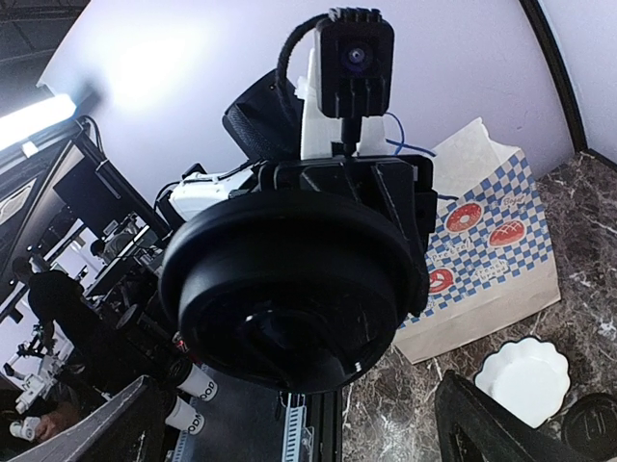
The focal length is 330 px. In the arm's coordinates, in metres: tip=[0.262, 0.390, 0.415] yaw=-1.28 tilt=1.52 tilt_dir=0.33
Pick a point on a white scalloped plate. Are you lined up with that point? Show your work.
White scalloped plate: at (523, 375)
Spot straight below the gripper: below the picture
Error right in the picture ≈ 0.104 m
Error up in the picture ≈ 0.161 m
Picture right, in the arm's axes = (cos(yaw), sin(yaw)) = (cos(-1.28), sin(-1.28)) = (0.287, -0.958)
Picture up, in the arm's axes = (-sin(yaw), cos(yaw)) = (0.958, 0.287)
Move = error right × picture right + error up × picture up = 0.104 × (0.287, -0.958) + 0.161 × (0.958, 0.287) = (0.184, -0.053) m
New position = tip + move = (0.262, 0.390) + (0.184, -0.053) = (0.446, 0.337) m
Distance to move = √(0.184² + (-0.053)²) = 0.191 m
Lined up (within 0.02 m)? 0.191 ≥ 0.02, so no
